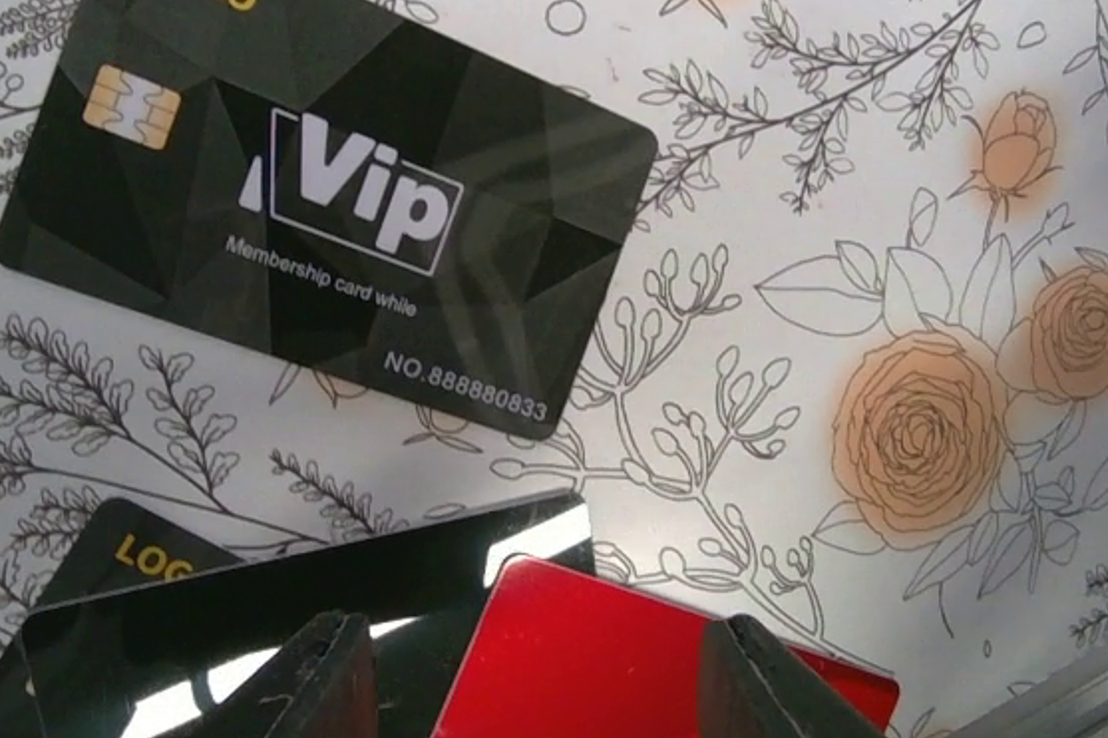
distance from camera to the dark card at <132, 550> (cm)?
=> I'd say 12 cm.
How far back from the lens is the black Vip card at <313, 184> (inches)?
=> Somewhere near 5 in.
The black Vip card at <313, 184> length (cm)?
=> around 9 cm
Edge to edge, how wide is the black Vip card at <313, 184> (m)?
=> About 0.05 m, judging by the image.
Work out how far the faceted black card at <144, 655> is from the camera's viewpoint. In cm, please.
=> I'd say 13 cm.
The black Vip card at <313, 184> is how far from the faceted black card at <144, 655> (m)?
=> 0.07 m
